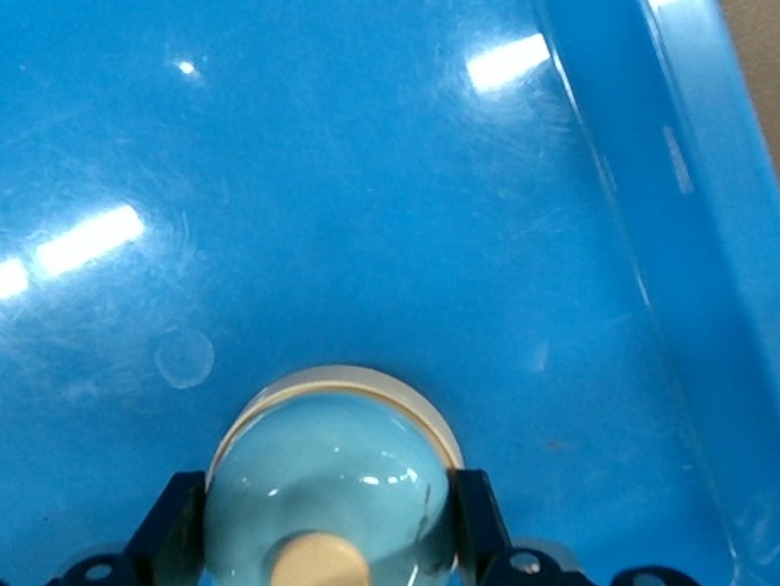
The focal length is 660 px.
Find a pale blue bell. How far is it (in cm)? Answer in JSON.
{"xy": [327, 522], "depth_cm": 13.1}
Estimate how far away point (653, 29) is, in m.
0.130
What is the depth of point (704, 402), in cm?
15.7
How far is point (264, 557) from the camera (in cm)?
13.2
